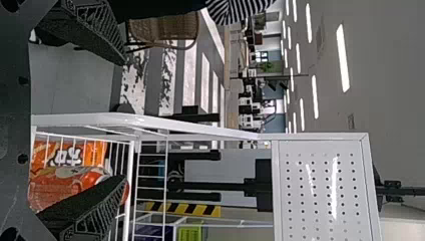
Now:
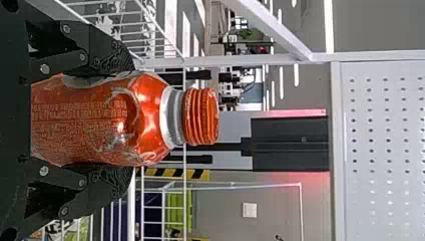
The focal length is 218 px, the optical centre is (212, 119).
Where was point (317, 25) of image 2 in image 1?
[332, 60]
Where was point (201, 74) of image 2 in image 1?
[211, 117]
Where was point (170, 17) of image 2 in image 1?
[190, 59]
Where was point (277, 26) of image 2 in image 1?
[210, 131]
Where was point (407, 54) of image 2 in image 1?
[328, 136]
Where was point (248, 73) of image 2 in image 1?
[268, 105]
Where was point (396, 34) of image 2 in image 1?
[408, 71]
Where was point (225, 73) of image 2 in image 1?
[245, 105]
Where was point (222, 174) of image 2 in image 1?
[233, 211]
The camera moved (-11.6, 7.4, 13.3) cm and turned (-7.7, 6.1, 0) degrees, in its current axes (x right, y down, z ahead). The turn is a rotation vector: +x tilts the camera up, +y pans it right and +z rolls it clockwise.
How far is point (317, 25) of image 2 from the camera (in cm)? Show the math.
Same point in image 1: (332, 60)
Lens distortion: small
With the camera's turn undone = (332, 60) rotated by (7.7, -6.1, 0) degrees = (308, 31)
Shift in x = 308 - 317 = -9 px, too small to triangulate
Depth by eye: about 441.9 cm
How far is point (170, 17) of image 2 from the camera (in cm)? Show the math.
Same point in image 1: (190, 59)
Lens distortion: small
With the camera's turn undone = (190, 59) rotated by (7.7, -6.1, 0) degrees = (165, 25)
Shift in y = 25 - 17 = 8 px, too small to triangulate
Depth by eye: about 338.4 cm
